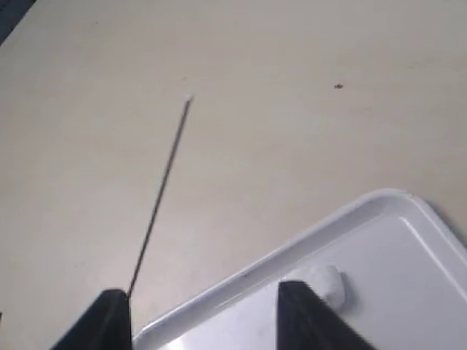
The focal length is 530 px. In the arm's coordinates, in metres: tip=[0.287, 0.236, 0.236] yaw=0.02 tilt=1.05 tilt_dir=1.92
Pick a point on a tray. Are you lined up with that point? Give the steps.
Tray: at (458, 311)
Where the gripper would land if lowered vertically: below the image
Offset right in the image ≈ 0.045 m
Offset up in the image ≈ 0.086 m
Image right, in the arm's axes = (cos(yaw), sin(yaw)) = (cos(0.02), sin(0.02)) = (1.000, 0.020)
Image up, in the arm's axes = (-sin(yaw), cos(yaw)) = (-0.020, 1.000)
Move = offset right × image right + offset up × image up = 0.045 × (1.000, 0.020) + 0.086 × (-0.020, 1.000) = (0.043, 0.087) m
Target = tip + move = (0.287, 0.236) + (0.043, 0.087) = (0.330, 0.323) m
Distance to move = √(0.043² + 0.087²) = 0.097 m
Lined up (within 0.02 m)? 0.097 ≥ 0.02, so no
